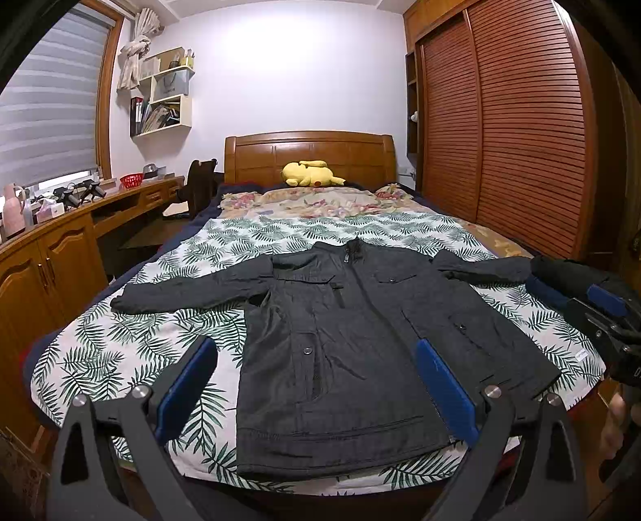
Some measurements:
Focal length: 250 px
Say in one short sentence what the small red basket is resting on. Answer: The red basket is on the wooden desk.
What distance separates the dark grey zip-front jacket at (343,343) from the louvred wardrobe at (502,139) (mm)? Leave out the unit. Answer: 1187
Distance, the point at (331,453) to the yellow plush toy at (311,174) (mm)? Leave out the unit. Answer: 1808
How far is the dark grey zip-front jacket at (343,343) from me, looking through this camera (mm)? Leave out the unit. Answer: 395
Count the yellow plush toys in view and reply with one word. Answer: One
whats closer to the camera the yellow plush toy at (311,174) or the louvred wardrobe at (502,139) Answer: louvred wardrobe
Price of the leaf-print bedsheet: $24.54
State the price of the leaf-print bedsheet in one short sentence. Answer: The leaf-print bedsheet costs $24.54.
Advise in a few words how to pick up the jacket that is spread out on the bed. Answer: Grip both shoulders and lift gently.
